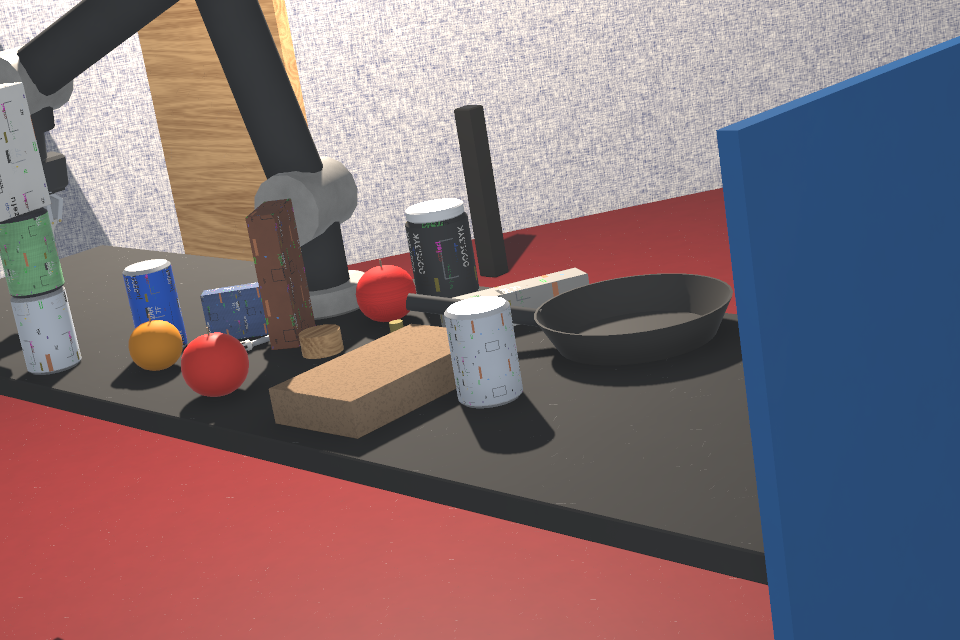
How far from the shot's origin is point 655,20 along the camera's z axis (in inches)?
209.79

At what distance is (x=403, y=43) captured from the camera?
16.927 feet

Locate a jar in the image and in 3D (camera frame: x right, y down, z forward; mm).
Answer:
[441,248], at (-52, -97, 2180)

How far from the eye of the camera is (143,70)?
4.998m

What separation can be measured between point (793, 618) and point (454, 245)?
3.194ft

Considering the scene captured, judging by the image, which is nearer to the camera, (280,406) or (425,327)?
(280,406)

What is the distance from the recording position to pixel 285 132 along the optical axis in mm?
2206

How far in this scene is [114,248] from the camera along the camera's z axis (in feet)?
9.579

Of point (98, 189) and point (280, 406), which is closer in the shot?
point (280, 406)

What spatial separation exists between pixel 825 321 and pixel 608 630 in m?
1.403

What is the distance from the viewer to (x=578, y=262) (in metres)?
4.872

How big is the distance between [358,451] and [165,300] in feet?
1.867

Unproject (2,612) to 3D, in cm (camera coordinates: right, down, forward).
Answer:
(-91.1, 55.8, 306.3)

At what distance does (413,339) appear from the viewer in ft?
6.326

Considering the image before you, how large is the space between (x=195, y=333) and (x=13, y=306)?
0.829ft

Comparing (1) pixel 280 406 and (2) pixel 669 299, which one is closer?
(1) pixel 280 406

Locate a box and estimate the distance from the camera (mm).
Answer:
[368, 384], 1789 mm

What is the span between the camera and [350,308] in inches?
88.53

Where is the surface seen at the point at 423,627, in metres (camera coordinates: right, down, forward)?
(-0.096, 0.524, 2.735)
